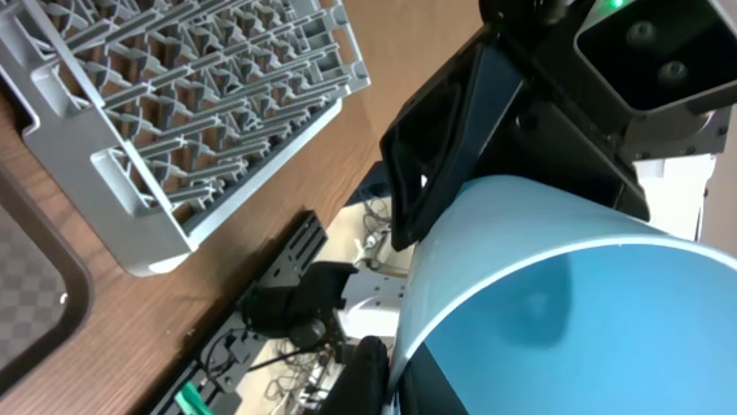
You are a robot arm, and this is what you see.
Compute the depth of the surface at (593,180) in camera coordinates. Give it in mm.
About 166 mm from the camera.

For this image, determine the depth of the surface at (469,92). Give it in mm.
It's roughly 143 mm from the lens.

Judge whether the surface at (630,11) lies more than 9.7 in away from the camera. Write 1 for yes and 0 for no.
0

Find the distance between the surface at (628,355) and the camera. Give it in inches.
4.4 in from the camera.

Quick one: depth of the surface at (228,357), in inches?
19.5 in, roughly.

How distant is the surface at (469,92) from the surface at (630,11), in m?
Approximately 0.060 m.

